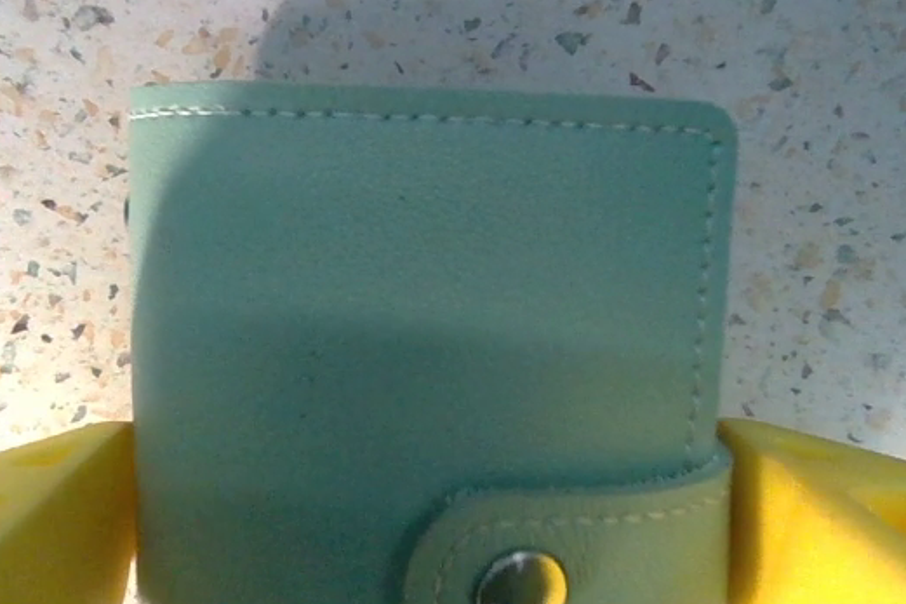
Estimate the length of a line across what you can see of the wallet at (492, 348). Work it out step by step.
Physical size ≈ 7.0 cm
Endpoints: (134, 348), (720, 348)
Apparent size = 720 - 134 = 586 px
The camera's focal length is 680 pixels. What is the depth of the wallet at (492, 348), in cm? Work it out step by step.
Depth = focal length × physical size / apparent size = 680 × 7.0 / 586 = 8.1 cm
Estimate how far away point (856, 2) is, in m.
0.099
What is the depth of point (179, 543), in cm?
8.1
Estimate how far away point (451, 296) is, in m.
0.077
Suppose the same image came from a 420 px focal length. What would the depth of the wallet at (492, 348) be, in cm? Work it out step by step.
Depth = focal length × physical size / apparent size = 420 × 7.0 / 586 = 5.0 cm
